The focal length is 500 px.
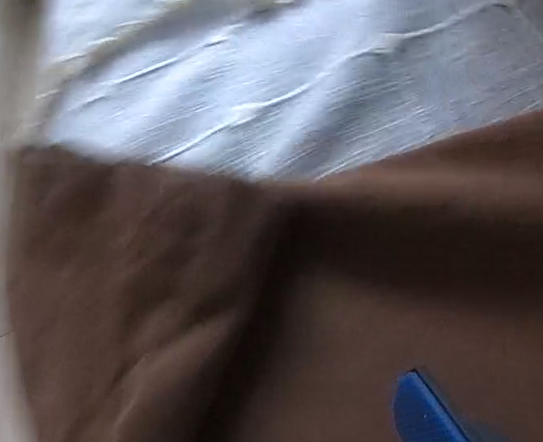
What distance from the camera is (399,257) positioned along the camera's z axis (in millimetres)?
161

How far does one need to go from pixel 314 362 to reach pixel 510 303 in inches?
2.72

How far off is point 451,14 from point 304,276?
0.490 ft

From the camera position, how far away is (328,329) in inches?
6.64

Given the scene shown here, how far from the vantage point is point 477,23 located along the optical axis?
21.1 centimetres

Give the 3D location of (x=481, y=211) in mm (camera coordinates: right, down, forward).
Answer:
(66, -3, 146)

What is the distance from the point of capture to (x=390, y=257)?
0.531 ft

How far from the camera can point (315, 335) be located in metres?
0.169

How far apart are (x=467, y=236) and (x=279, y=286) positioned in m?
0.068

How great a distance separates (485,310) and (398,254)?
0.113 feet

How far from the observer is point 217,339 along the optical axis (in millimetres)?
165

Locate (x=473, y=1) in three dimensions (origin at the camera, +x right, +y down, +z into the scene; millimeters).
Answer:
(103, -107, 216)

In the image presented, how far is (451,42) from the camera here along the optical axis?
21.5 centimetres

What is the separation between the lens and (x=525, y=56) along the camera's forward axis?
195 mm

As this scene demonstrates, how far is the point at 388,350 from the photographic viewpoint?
0.159m

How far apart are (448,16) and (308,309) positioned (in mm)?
157

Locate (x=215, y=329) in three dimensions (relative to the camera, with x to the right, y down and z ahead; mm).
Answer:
(-19, 37, 166)
